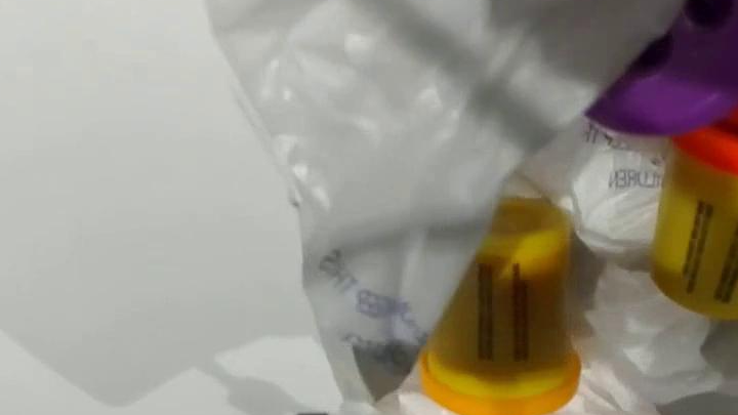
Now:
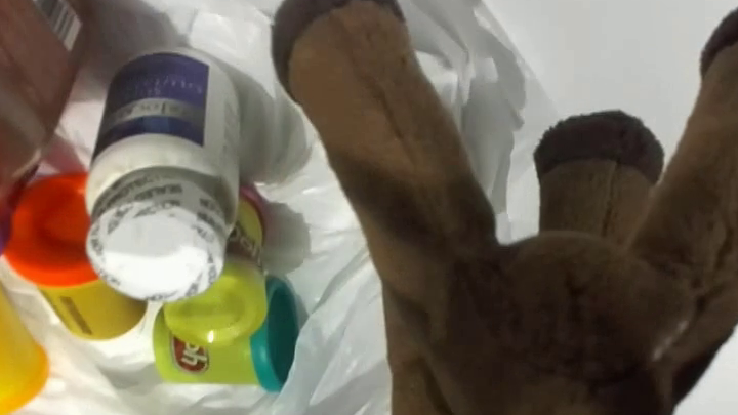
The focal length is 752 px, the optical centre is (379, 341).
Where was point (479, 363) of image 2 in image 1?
moved
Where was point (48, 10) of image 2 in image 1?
out of view
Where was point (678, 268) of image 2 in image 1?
moved
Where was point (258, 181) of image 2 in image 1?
out of view
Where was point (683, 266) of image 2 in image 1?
moved
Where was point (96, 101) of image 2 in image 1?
out of view
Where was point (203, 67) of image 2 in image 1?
out of view
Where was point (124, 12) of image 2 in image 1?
out of view
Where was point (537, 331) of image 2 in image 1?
moved
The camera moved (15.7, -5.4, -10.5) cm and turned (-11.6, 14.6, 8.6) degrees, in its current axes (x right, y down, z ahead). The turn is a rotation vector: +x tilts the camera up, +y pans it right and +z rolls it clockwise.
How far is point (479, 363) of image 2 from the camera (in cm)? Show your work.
Same point in image 1: it moved, so can't triangulate
Depth ≈ 12.3 cm
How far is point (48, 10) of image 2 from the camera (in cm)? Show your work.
Same point in image 1: out of view, so can't triangulate
Depth ≈ 22.3 cm
